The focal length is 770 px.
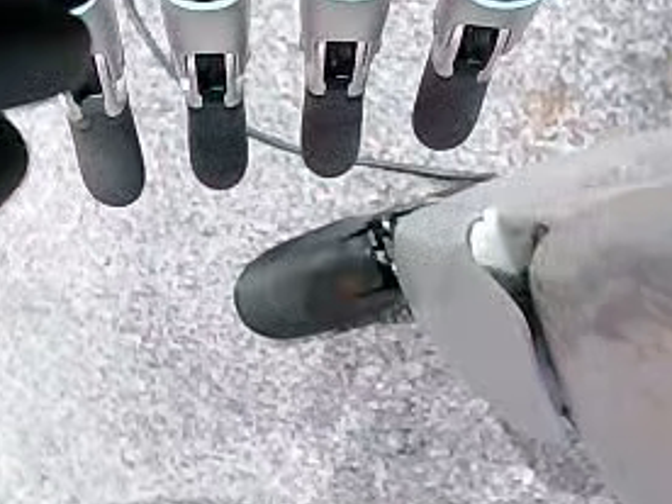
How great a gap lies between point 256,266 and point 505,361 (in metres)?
0.386

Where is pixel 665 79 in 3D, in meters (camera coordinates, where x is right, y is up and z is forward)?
(0.224, 0.115, 0.573)

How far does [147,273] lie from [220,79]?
1.371 ft

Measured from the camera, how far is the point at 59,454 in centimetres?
55.0

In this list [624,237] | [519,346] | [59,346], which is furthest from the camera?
[59,346]

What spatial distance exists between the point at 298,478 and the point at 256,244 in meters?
0.175

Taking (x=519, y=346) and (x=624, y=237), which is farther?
(x=519, y=346)

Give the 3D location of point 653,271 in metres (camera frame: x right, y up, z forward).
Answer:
(0.038, -0.003, 0.097)

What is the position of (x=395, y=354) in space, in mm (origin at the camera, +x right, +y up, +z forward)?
(43, -75, 558)

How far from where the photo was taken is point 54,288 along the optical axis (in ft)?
1.835

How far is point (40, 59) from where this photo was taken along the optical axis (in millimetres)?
63

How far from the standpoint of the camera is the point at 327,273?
1.692 ft

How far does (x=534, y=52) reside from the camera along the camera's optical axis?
0.577m

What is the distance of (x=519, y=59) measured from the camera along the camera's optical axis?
576 millimetres

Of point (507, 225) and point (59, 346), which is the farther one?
point (59, 346)

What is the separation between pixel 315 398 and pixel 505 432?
13.8cm

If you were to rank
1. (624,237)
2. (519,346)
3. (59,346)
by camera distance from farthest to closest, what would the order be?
1. (59,346)
2. (519,346)
3. (624,237)

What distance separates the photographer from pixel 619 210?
11.6 cm

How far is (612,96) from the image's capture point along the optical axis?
57.3 centimetres

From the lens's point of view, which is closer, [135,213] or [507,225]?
[507,225]

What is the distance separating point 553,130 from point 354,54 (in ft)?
1.471

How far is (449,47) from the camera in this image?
15.2 cm

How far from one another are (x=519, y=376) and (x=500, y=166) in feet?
1.403
